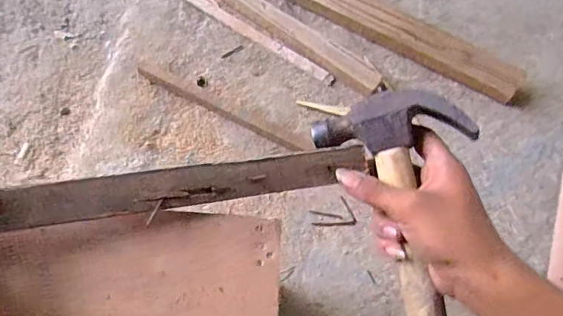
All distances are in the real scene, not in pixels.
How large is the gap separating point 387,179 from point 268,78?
0.348 meters

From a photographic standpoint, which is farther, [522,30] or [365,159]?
[522,30]

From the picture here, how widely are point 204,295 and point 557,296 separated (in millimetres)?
228

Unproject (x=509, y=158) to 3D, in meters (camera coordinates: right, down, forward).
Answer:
(0.309, 0.000, 0.654)

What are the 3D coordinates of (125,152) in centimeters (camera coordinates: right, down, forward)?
(-20.4, -0.8, 61.2)

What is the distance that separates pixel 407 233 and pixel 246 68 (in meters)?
0.417

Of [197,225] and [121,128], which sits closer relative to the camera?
[197,225]

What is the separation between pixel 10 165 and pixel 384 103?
500 millimetres

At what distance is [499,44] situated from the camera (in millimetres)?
754

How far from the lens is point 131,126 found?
2.063 ft

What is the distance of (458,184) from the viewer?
34.5cm

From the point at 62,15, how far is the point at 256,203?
0.430 metres

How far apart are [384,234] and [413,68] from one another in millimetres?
411

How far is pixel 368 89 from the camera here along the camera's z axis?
671 millimetres

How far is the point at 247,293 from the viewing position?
33.7 cm

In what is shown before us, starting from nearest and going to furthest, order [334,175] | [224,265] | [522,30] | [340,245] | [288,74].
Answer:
[224,265] → [334,175] → [340,245] → [288,74] → [522,30]

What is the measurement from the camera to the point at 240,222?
0.357 meters

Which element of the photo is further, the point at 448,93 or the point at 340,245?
the point at 448,93

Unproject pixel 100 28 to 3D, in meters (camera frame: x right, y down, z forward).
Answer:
(-0.274, -0.197, 0.708)

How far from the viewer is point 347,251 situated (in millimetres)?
585

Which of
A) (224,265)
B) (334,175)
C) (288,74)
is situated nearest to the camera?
(224,265)

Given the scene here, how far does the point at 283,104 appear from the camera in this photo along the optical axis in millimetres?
665

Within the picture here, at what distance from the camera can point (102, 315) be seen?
12.75 inches
